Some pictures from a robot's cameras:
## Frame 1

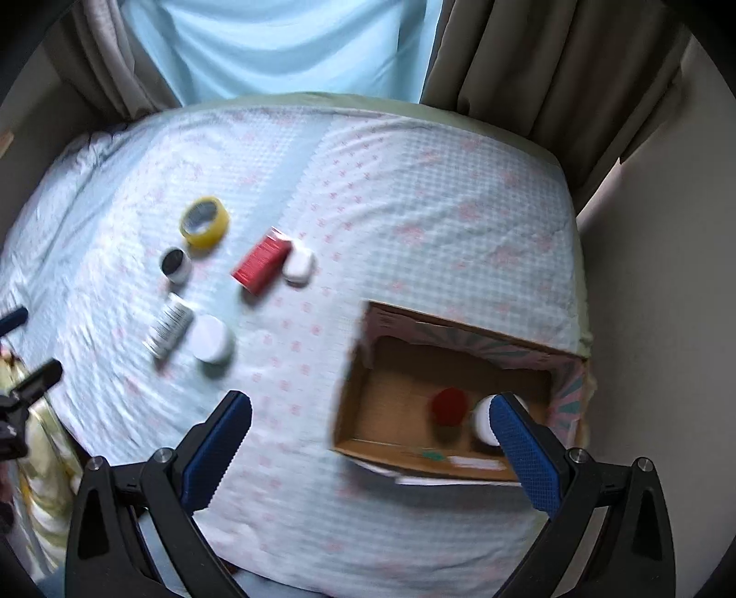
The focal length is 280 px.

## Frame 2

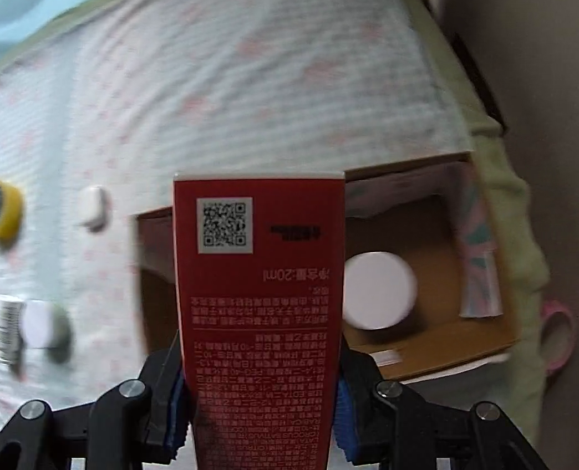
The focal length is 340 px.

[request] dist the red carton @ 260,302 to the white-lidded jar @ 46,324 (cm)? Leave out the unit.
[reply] 43.0
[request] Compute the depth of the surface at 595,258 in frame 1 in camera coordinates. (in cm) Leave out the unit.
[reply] 59.3
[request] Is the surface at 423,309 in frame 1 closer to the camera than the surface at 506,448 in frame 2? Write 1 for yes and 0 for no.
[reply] 0
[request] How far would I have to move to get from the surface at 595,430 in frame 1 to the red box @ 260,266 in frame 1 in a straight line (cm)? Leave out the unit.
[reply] 75.5
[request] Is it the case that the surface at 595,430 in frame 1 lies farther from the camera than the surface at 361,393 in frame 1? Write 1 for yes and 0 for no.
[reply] 1
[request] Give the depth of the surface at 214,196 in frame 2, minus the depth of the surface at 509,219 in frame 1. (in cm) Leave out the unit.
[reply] -39.0
